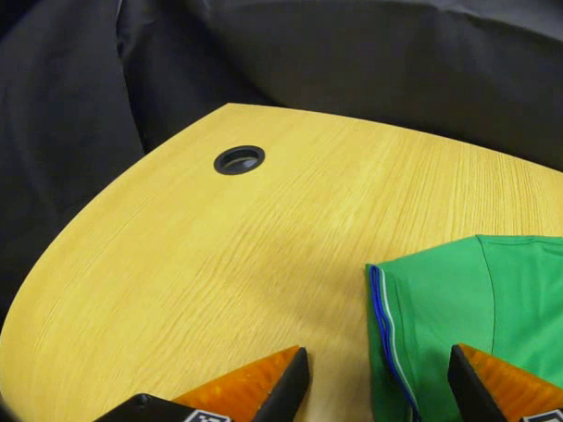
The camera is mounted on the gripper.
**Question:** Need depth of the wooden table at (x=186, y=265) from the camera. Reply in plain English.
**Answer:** I'd estimate 212 mm.

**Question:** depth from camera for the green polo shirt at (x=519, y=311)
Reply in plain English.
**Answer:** The depth is 125 mm.

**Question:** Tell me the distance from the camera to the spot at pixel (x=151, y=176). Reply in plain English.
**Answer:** That's 318 mm.

